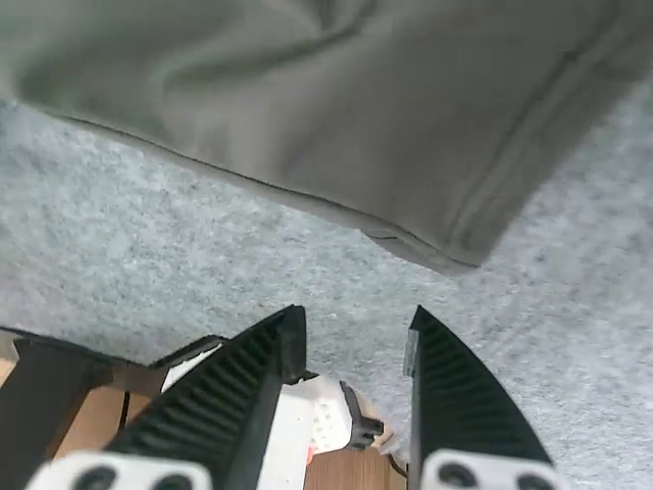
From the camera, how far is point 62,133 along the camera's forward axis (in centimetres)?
15.9

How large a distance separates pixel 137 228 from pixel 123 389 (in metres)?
0.14

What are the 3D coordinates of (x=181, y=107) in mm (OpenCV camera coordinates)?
(-49, -44, 147)

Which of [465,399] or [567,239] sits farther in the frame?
[567,239]

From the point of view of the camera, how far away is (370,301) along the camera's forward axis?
7.74 inches

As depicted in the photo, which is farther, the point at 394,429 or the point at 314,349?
the point at 394,429

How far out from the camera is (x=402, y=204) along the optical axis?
6.41 inches

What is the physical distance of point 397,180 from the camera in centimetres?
15.6

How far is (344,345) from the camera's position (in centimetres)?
21.7

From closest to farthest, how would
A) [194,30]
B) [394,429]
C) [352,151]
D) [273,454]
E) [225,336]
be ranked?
[194,30]
[352,151]
[273,454]
[225,336]
[394,429]

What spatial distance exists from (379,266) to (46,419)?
0.20 metres

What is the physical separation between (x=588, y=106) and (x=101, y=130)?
0.503 feet

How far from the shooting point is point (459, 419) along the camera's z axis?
8.8 centimetres

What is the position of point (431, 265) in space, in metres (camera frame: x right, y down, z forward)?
(0.037, 0.008, 0.180)

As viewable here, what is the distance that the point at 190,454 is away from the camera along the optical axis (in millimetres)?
80

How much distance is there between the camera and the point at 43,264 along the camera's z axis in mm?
209

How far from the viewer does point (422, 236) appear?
0.561ft

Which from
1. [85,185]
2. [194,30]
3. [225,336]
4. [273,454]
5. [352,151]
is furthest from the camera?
[225,336]

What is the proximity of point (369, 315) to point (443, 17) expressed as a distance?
123 mm

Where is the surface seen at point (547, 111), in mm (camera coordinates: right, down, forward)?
(61, -39, 135)

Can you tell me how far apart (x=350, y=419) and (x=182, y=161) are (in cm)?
16.7

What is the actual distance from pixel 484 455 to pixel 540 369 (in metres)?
0.16

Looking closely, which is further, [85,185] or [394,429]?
[394,429]
